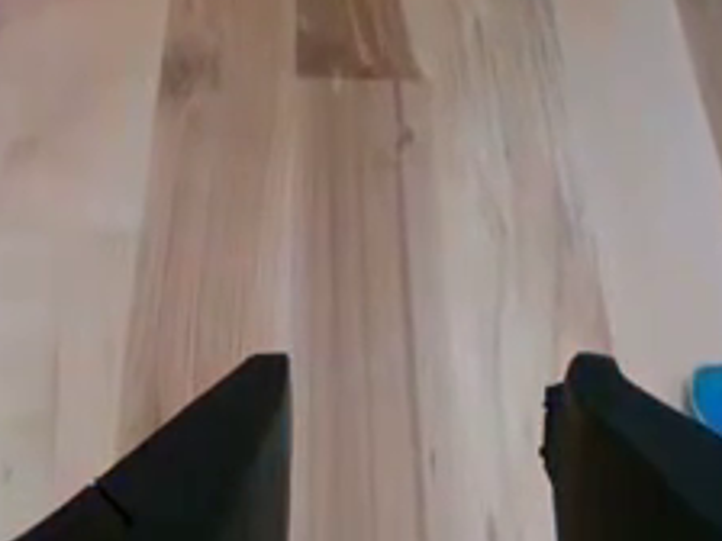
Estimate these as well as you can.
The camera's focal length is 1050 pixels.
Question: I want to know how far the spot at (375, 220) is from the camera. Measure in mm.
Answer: It's about 306 mm away.

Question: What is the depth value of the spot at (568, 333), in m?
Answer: Maybe 0.288 m.

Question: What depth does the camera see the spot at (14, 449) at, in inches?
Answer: Depth: 10.2 in.

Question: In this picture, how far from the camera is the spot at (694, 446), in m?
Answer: Depth: 0.084 m.

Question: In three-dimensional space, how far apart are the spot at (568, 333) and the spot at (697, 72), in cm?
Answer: About 11.4 cm, straight-line.

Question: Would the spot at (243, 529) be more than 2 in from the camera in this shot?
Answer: yes

